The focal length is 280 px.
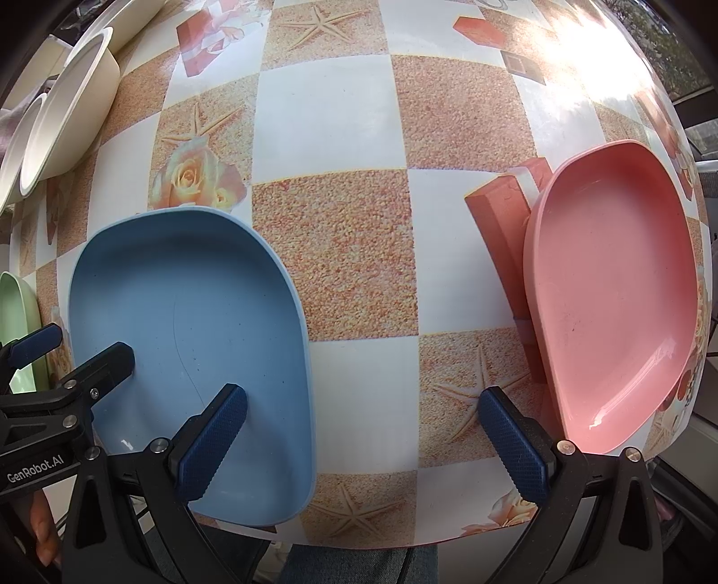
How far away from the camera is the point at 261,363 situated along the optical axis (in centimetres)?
13.2

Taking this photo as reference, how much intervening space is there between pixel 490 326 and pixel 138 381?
21.9 centimetres

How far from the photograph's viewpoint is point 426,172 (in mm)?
123

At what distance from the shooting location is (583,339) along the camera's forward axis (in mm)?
119

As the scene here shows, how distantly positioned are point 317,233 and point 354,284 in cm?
3.1

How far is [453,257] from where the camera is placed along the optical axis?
0.417 feet

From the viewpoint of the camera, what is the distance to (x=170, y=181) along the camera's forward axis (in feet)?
0.418

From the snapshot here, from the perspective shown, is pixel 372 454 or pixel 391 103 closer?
pixel 391 103

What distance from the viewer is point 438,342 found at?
13.3 cm

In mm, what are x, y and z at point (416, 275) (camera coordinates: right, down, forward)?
(26, -15, 130)

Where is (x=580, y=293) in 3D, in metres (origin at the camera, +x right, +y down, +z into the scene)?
(0.119, -0.007, 0.116)

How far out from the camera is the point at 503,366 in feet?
0.431

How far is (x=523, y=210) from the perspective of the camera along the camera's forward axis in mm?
120

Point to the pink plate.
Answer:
[614, 288]

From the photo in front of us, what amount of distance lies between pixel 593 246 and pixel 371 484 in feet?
0.622

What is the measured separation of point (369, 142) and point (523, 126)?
0.306 ft
